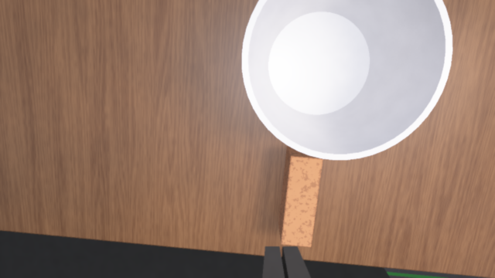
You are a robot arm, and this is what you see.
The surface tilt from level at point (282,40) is 0°.
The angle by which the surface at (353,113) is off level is 76°.
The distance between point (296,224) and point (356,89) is 5.4 inches.
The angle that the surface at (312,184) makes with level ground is 0°.
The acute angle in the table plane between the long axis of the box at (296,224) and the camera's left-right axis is 86°.
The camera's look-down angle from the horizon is 78°.
